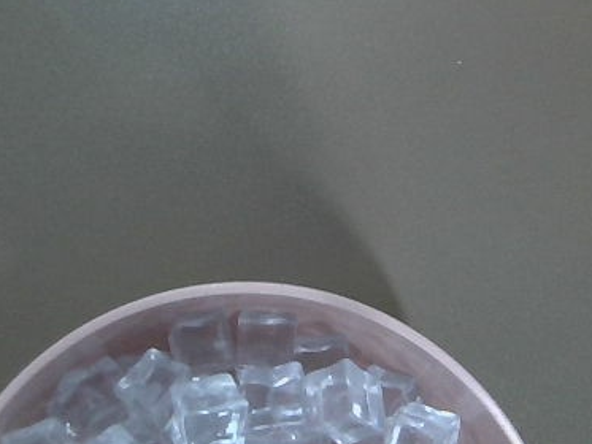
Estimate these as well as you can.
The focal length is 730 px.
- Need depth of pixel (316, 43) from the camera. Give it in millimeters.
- The depth is 324 mm.
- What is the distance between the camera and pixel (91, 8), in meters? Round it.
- Pixel (91, 8) sits about 0.32 m away.
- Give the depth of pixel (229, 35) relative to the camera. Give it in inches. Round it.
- The camera is 13 in from pixel (229, 35).
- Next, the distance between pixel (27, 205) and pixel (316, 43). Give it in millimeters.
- Straight line: 147 mm.
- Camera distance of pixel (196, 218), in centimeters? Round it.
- I'd say 32 cm.
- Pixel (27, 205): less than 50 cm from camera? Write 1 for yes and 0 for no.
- 1
